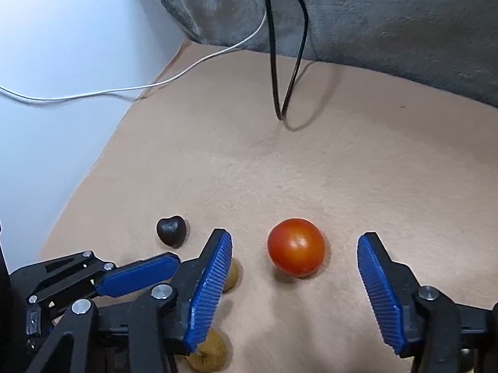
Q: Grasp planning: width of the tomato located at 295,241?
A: 1.3 inches
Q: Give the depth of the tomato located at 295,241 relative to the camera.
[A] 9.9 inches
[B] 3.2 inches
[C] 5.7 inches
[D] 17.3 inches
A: C
